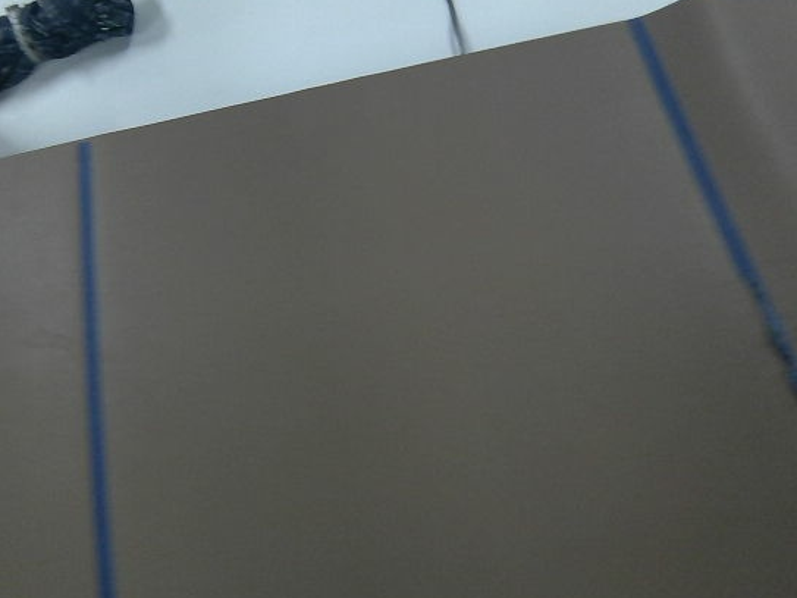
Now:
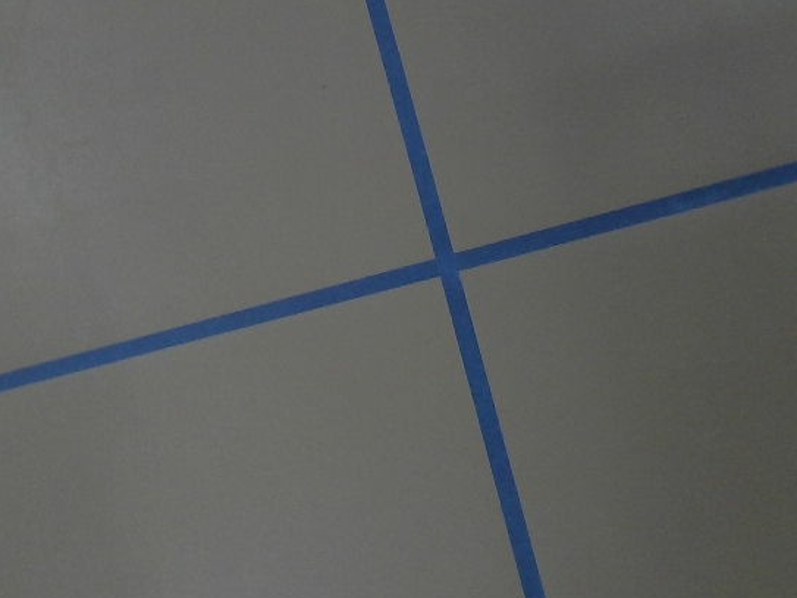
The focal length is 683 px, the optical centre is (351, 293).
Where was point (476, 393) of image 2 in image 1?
out of view
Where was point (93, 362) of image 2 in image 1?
out of view
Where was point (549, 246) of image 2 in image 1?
out of view
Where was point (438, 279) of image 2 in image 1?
out of view
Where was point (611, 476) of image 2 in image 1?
out of view
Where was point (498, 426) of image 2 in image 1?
out of view
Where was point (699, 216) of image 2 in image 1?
out of view
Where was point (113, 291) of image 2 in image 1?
out of view
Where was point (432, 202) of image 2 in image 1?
out of view
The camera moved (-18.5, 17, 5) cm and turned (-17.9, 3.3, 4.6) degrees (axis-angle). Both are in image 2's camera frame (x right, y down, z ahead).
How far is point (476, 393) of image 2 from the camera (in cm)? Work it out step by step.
In image 1: out of view, so can't triangulate
Estimated depth: about 35.0 cm
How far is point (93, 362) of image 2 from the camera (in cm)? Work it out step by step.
In image 1: out of view, so can't triangulate
Estimated depth: about 37.4 cm
